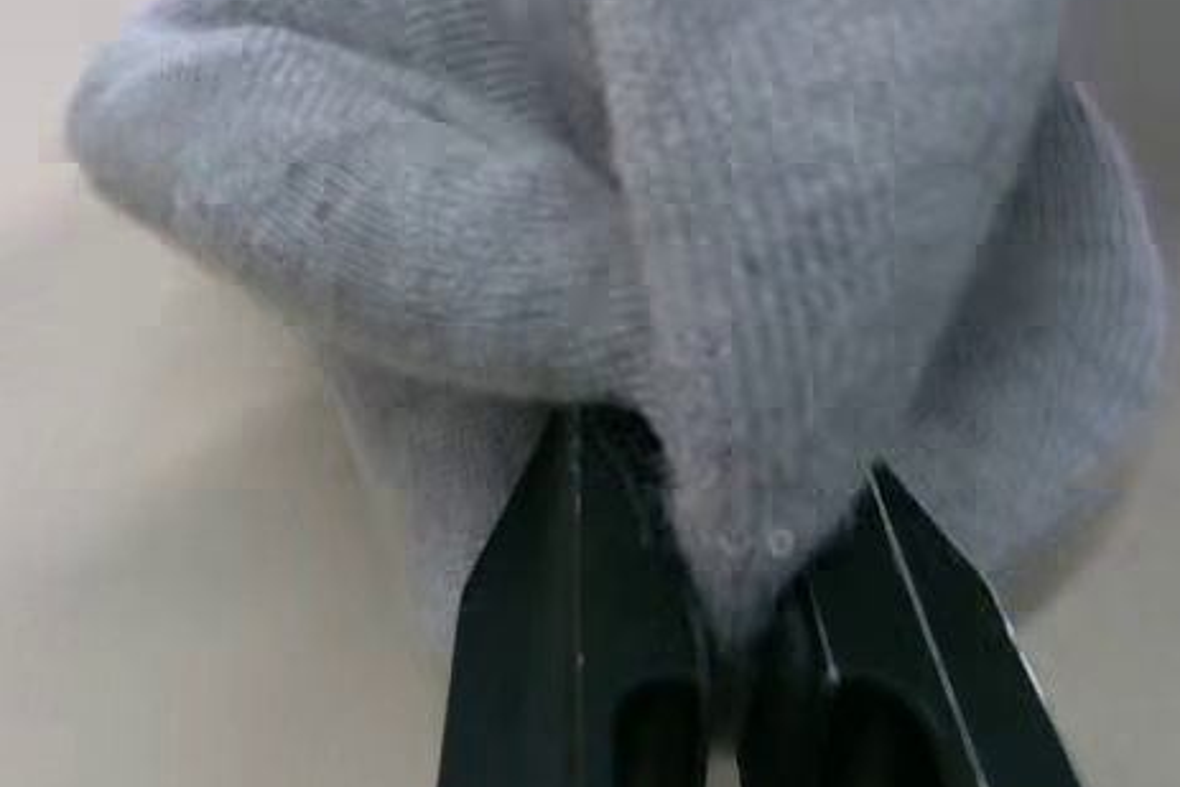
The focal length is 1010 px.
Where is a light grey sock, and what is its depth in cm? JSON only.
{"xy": [707, 143], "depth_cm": 6.0}
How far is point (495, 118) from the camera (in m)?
0.084
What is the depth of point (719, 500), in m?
0.062
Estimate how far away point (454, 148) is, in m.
0.076
